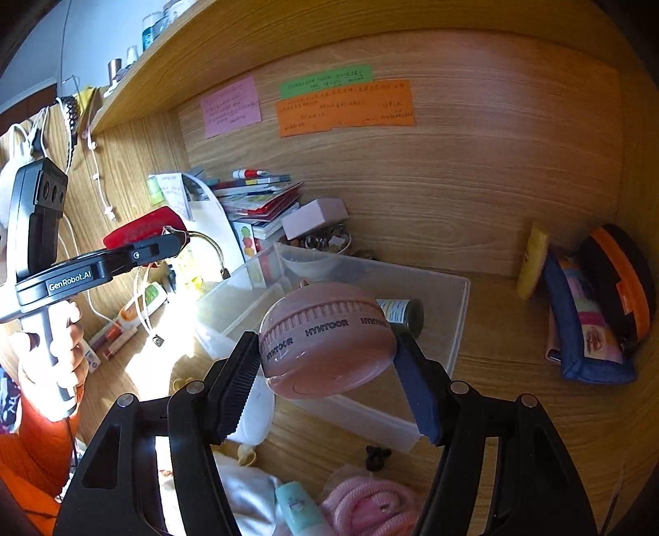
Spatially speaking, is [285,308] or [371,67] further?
[371,67]

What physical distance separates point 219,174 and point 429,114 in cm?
40.0

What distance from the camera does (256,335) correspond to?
10.8cm

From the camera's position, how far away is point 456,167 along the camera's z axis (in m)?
0.275

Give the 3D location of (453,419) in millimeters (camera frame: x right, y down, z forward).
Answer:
(39, 45, 62)

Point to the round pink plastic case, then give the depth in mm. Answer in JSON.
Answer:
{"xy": [328, 334], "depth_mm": 91}

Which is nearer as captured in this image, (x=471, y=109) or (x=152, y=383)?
(x=471, y=109)

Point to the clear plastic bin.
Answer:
(449,330)

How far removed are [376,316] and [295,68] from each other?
364 millimetres

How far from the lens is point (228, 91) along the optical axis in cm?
33.5

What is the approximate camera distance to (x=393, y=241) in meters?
0.379

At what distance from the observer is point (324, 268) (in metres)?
0.323

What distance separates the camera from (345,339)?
9.1 centimetres

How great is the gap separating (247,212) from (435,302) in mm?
257

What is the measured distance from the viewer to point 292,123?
0.336 m

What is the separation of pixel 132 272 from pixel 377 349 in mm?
491

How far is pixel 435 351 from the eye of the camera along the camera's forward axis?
24.5 centimetres

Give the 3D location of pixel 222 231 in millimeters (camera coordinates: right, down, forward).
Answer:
(-153, -62, 350)

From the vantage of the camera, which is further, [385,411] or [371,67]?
[371,67]
